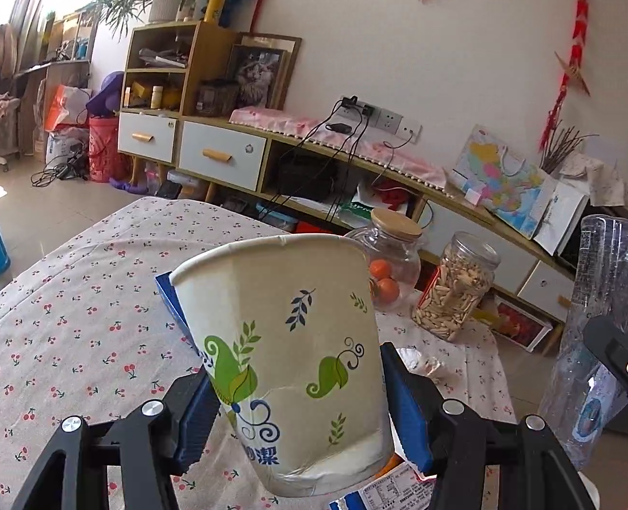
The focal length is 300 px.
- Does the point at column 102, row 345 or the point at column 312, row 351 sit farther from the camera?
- It would be the point at column 102, row 345.
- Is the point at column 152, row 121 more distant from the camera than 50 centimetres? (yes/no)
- yes
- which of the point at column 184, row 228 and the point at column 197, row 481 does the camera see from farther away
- The point at column 184, row 228 is the more distant one.
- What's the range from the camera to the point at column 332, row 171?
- About 102.9 centimetres.
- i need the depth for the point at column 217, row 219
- Looks like 53.1 centimetres.
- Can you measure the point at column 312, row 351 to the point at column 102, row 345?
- That's roughly 29.3 centimetres.
